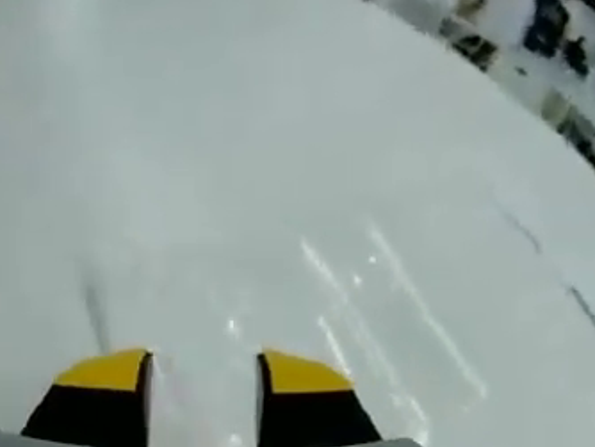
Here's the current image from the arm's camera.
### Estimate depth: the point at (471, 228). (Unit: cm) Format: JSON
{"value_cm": 33.7}

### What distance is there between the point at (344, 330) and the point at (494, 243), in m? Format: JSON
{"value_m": 0.207}

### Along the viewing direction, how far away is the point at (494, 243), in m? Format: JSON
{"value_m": 0.336}

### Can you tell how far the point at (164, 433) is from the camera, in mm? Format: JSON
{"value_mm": 144}

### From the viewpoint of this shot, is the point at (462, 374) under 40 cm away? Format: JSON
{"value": true}

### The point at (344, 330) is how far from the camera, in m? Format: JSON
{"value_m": 0.217}

